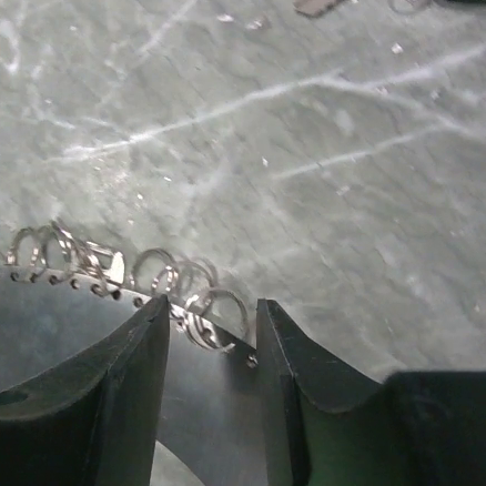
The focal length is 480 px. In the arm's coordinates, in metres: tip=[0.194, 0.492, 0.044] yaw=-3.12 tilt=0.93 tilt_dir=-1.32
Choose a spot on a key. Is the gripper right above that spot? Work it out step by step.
Key: pixel (312, 7)
Spot straight below the gripper: (238, 301)
Offset right in the image ≈ 0.028 m
Offset up in the image ≈ 0.103 m
Image right, in the arm's axes = (cos(yaw), sin(yaw)) = (cos(-3.12), sin(-3.12)) = (-1.000, -0.022)
Image up, in the arm's axes = (-sin(yaw), cos(yaw)) = (0.022, -1.000)
Move = offset right × image right + offset up × image up = 0.028 × (-1.000, -0.022) + 0.103 × (0.022, -1.000) = (-0.026, -0.104) m
Goal = tip + move = (0.194, 0.492) + (-0.026, -0.104) = (0.168, 0.388) m
Length of the move = √((-0.026)² + (-0.104)²) = 0.107 m
Lined up (within 0.02 m)? 0.107 ≥ 0.02, so no
